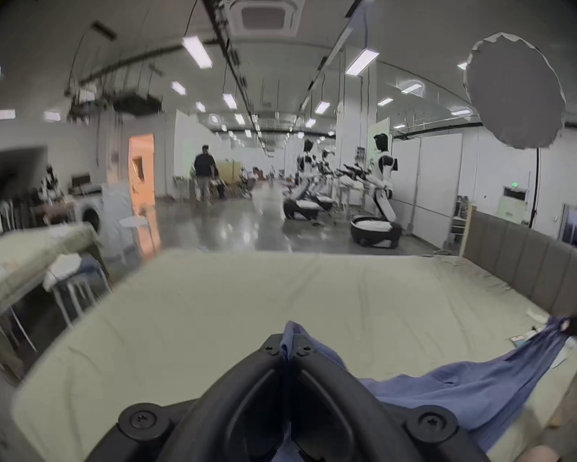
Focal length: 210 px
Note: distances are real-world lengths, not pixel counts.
Next, the distance between the spot at pixel x=180, y=151 and the spot at pixel x=211, y=368.
around 7.76 m
Estimate how far from the lens the spot at pixel x=180, y=151 is.
around 6.46 m
0.7 m — is the spot at pixel x=211, y=368 closer than that to the camera? Yes or no?
yes
Which is nearer to the camera, would you say: the spot at pixel x=220, y=230 or the spot at pixel x=174, y=214?
the spot at pixel x=220, y=230
I'd like the distance from the camera to the spot at pixel x=232, y=112.
around 7.27 m
Tell me how far it is between the spot at pixel x=174, y=214 and the spot at pixel x=232, y=112.
around 5.07 m
